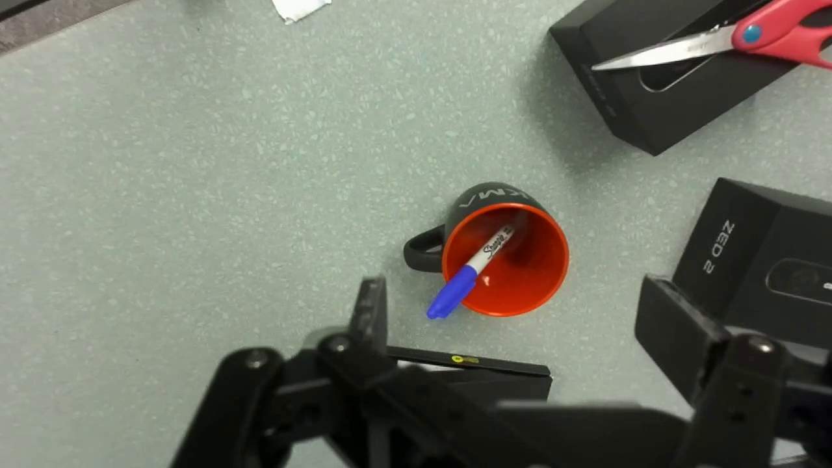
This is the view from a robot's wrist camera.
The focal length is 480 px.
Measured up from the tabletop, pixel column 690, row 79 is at 0.090 m.
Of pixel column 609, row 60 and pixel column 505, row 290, pixel column 505, row 290 is lower.
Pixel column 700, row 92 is 0.090 m above the tabletop.
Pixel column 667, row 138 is 0.085 m above the tabletop.
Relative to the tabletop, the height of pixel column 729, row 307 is 0.078 m.
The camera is 0.394 m above the tabletop.
